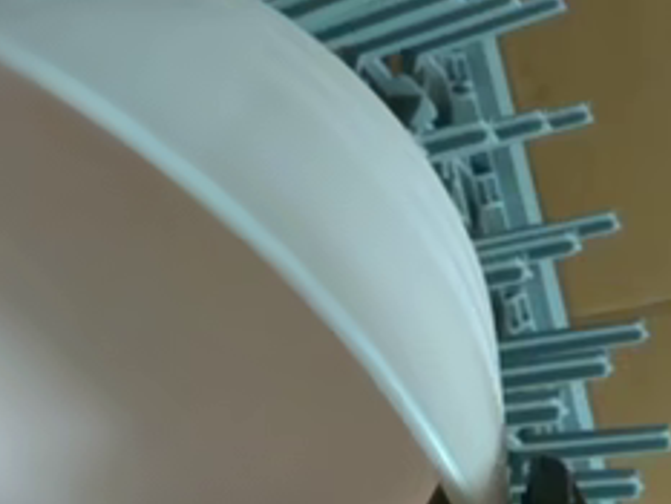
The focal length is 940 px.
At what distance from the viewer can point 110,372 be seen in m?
0.151

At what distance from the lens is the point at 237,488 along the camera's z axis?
148mm

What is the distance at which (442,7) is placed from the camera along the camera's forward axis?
0.408 m

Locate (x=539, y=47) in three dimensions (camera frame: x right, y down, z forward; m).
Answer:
(0.125, -0.125, 0.554)

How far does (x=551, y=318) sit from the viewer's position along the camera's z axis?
1.623 feet

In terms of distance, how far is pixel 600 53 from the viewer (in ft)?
1.752

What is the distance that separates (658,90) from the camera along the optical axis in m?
0.519

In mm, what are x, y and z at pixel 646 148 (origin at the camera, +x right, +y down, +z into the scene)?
(183, -61, 530)

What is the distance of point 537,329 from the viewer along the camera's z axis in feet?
1.620

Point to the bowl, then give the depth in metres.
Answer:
[7,349], 0.150 metres

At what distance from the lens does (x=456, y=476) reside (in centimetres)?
7.4
